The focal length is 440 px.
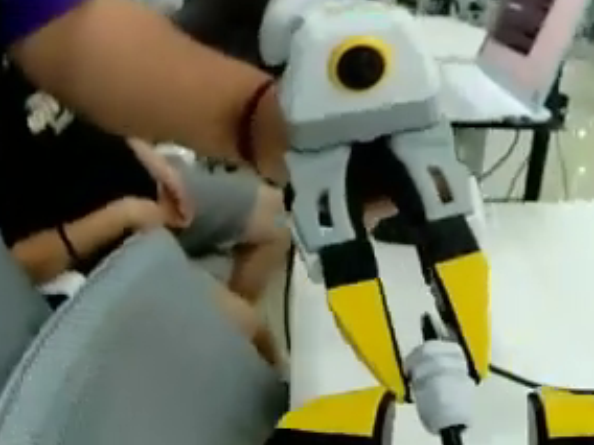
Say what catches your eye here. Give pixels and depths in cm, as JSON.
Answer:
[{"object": "gland", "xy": [436, 381], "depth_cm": 12.5}]

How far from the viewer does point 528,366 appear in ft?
1.186

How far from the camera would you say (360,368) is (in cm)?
39.1

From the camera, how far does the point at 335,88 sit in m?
0.198

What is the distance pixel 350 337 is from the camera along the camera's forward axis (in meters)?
0.165

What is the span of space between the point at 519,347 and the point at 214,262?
0.799 meters

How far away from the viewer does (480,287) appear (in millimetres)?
160

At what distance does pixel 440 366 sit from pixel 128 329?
0.737 ft

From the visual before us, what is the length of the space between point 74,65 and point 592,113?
4.686m

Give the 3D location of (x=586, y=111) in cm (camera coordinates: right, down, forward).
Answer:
(289.3, -112.6, 369.4)

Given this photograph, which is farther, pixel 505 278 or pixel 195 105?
pixel 505 278

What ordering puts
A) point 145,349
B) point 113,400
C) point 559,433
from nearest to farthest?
point 559,433 < point 113,400 < point 145,349

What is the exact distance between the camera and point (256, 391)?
38.0 cm

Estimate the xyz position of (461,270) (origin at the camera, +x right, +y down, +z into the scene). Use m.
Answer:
(0.063, 0.020, 0.165)

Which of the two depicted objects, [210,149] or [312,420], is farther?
[210,149]

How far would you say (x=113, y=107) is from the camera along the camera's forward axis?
0.301 meters

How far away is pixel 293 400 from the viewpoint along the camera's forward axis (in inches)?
14.43

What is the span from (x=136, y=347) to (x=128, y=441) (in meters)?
0.065
